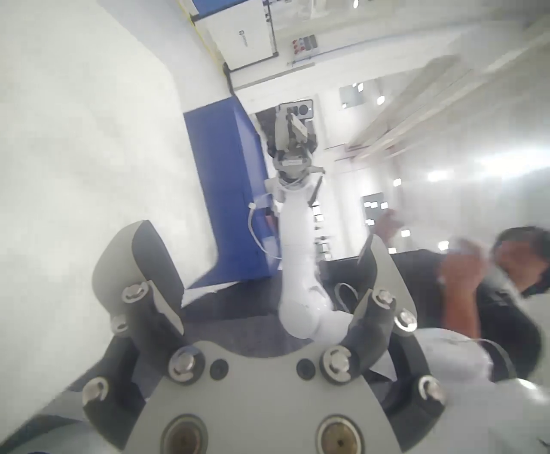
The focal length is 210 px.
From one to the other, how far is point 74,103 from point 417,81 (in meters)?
6.45

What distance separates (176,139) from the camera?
0.55m

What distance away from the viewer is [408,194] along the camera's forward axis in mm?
6007

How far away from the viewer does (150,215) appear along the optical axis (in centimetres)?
39.9

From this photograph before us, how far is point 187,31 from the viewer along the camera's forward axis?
8.582 feet

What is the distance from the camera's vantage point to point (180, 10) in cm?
246.9

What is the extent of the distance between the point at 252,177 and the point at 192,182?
8.97 inches

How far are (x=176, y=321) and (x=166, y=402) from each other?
2.9 cm

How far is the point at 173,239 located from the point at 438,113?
687.6 cm

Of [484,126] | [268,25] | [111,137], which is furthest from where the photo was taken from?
[484,126]

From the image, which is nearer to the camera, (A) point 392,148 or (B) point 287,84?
(B) point 287,84

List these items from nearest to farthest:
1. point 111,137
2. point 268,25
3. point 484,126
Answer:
point 111,137 < point 268,25 < point 484,126

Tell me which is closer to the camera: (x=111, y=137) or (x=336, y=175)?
(x=111, y=137)

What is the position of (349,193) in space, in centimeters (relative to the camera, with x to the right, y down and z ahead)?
(276.5, -111.7, 686.9)

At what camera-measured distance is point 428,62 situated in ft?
12.92

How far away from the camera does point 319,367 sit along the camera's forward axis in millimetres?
58

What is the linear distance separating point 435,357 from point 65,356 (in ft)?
1.65

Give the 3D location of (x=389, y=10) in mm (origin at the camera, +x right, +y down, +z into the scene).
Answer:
(2181, -3848, 3287)

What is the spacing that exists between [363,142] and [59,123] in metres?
7.84

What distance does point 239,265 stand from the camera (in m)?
0.72

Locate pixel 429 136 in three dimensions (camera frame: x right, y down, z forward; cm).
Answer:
(425.4, -238.6, 517.6)

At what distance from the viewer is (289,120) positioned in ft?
0.96

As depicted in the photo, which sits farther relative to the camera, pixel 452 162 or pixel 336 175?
pixel 336 175
